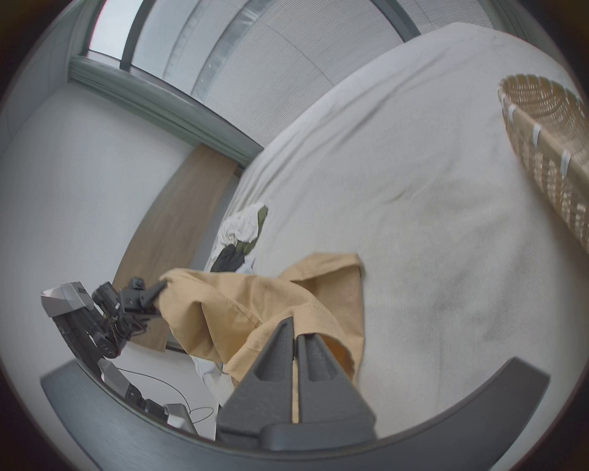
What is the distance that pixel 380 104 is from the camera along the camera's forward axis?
1.006 ft

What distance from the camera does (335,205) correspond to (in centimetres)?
29.3

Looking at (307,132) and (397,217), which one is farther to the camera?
(307,132)

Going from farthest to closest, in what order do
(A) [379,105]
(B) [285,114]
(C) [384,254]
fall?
(B) [285,114], (A) [379,105], (C) [384,254]

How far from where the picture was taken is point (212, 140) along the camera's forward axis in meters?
1.092

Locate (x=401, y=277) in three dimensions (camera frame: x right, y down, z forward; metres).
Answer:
(0.122, 0.047, 0.159)

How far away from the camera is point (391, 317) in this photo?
148 mm

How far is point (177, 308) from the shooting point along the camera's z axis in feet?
0.565

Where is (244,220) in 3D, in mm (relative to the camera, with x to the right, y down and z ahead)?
(-183, -59, 565)

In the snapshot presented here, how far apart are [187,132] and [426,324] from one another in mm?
1646

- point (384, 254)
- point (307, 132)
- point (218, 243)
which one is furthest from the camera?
point (218, 243)

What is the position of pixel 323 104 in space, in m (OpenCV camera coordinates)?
(0.144, -0.665, 0.656)

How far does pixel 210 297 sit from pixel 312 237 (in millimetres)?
204

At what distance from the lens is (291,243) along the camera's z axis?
350 millimetres

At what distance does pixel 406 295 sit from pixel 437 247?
63mm

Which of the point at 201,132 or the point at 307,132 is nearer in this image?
the point at 307,132

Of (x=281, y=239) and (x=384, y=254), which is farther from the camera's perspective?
(x=281, y=239)

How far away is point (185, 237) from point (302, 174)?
0.857 m

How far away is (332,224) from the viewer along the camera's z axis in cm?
27.7

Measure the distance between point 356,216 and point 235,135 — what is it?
4.201 feet

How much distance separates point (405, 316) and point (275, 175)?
61.6 cm

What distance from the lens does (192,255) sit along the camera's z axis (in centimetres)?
88.3

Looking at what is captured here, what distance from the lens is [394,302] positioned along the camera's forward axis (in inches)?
6.02
